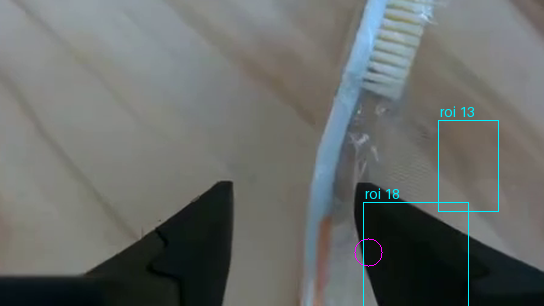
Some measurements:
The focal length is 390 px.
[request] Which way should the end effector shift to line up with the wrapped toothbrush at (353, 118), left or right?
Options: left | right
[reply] right
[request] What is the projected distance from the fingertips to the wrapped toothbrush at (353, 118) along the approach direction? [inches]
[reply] 0.4 inches
